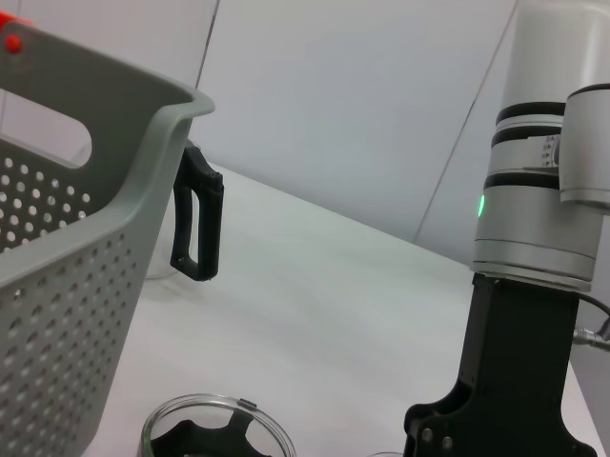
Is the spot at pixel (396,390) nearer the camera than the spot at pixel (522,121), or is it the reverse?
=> spot at pixel (522,121)
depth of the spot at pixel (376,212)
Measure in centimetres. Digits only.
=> 88.6
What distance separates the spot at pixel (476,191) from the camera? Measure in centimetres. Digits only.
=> 84.6
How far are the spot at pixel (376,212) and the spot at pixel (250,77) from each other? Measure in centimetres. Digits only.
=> 27.8
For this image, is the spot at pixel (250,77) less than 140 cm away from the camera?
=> yes
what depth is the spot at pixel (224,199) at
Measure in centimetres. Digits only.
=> 76.6
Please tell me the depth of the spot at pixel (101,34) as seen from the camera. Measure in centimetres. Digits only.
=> 67.0
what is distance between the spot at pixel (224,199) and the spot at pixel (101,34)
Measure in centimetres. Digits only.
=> 24.3
